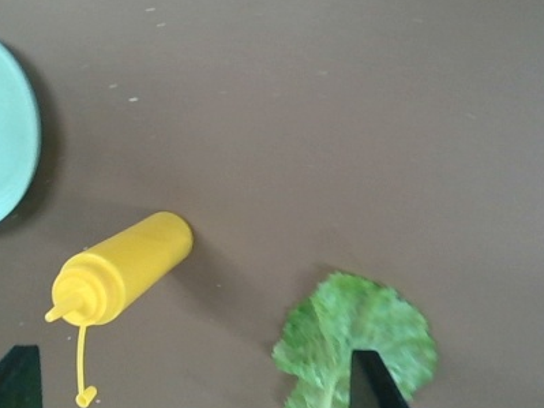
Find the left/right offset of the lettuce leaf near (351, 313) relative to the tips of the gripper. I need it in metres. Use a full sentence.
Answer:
The lateral move that lines the hand up with the lettuce leaf near (351, 313) is 0.103 metres to the right.
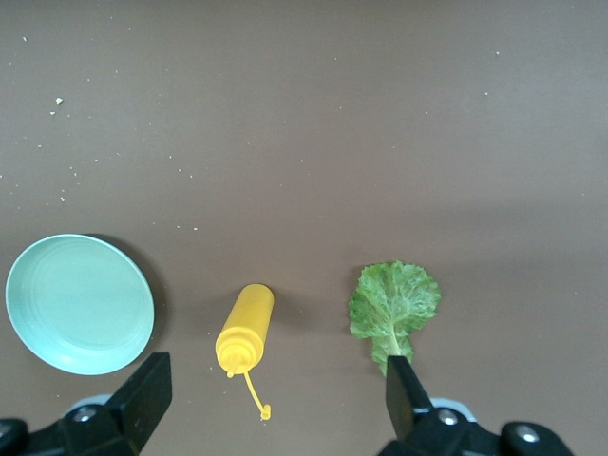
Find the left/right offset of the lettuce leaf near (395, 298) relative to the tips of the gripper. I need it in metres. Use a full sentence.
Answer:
The lateral move that lines the hand up with the lettuce leaf near (395, 298) is 0.127 metres to the right.
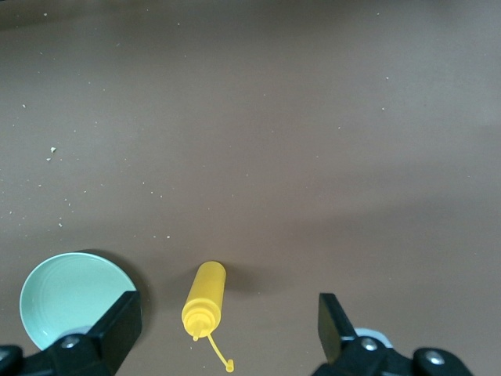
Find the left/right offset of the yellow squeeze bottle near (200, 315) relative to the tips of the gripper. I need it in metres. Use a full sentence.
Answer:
The lateral move that lines the hand up with the yellow squeeze bottle near (200, 315) is 0.049 metres to the left.
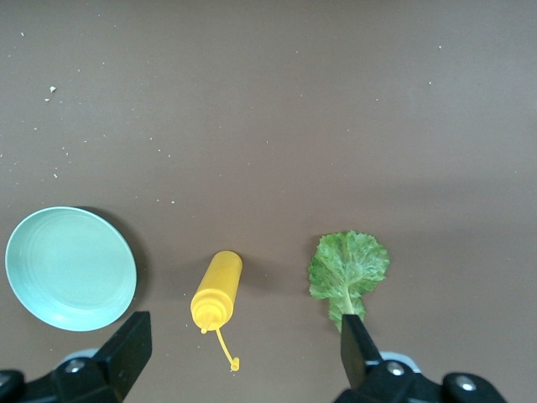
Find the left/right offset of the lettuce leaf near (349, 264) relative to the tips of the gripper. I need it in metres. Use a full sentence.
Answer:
The lateral move that lines the hand up with the lettuce leaf near (349, 264) is 0.127 metres to the right.
